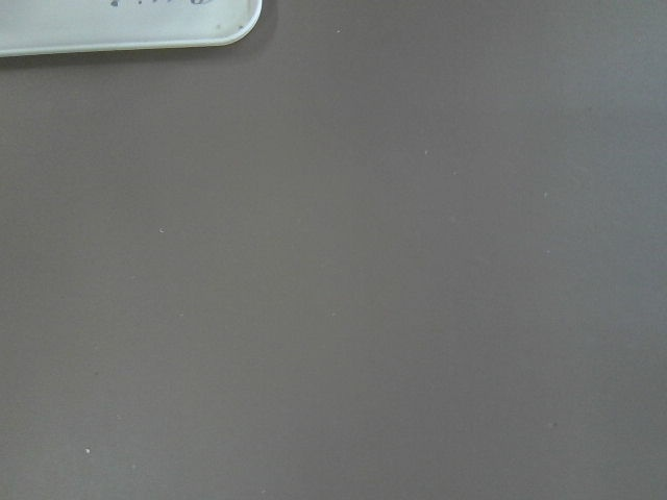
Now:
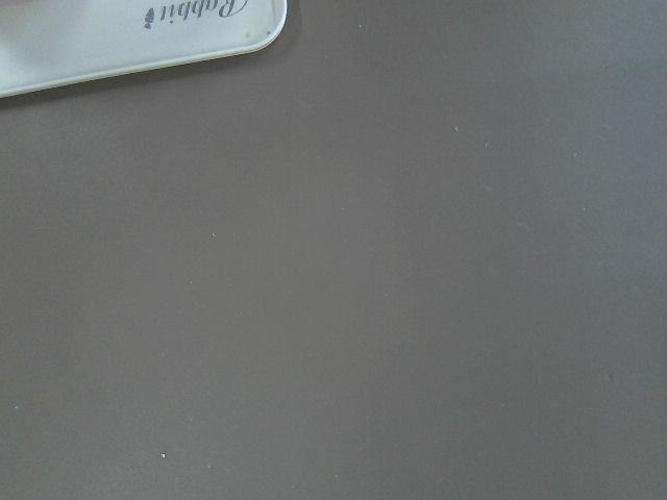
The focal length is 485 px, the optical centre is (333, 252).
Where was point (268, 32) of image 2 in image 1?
[240, 26]
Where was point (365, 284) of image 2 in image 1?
[312, 303]
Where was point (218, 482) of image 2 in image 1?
[140, 484]
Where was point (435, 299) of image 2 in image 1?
[381, 326]
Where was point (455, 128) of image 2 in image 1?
[425, 152]
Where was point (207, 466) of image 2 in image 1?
[131, 467]
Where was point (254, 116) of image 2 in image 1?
[217, 113]
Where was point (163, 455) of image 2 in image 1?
[87, 451]
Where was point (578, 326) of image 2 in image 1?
[523, 370]
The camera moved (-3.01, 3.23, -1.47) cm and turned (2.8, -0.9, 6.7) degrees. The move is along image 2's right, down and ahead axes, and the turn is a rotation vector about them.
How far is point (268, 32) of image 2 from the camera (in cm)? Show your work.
Same point in image 1: (240, 26)
Lens distortion: small
With the camera's turn undone = (240, 26) rotated by (-2.8, 0.9, -6.7) degrees = (226, 66)
Disparity in x = 226 − 268 = -42 px
Pixels from centre = 226 − 333 = -107 px
Depth = (focal length × move right − pixels from centre × move ahead) / disparity = (485 × (-3.01) − (-107) × (-1.47)) / (-42) = (-1459.85 − 157.29) / (-42) = -1617.14 / (-42) = 38.5 cm
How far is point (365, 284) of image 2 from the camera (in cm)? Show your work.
Same point in image 1: (312, 303)
Lens distortion: small
With the camera's turn undone = (312, 303) rotated by (-2.8, 0.9, -6.7) degrees = (327, 329)
Disparity in y = 329 − 284 = 45 px
Pixels from centre = 329 − 252 = 77 px
Depth = (focal length × move down − pixels from centre × move ahead) / disparity = (485 × 3.23 − 77 × (-1.47)) / 45 = (1566.55 − (-113.19)) / 45 = 1679.74 / 45 = 37.3 cm
